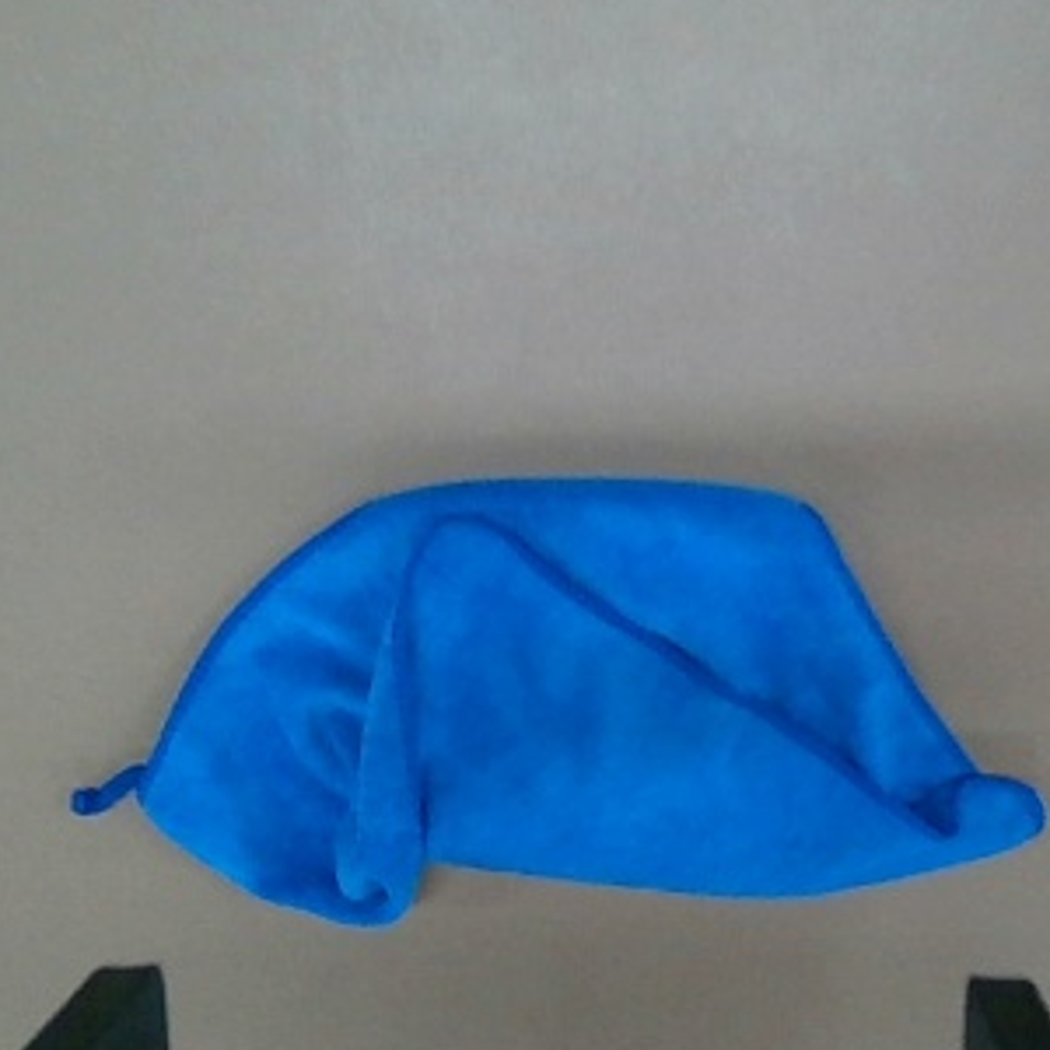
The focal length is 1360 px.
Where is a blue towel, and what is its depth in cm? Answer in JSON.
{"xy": [568, 680], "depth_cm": 51.1}
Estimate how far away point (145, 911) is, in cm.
53.2
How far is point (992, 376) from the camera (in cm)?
49.6
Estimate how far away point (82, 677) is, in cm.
51.4
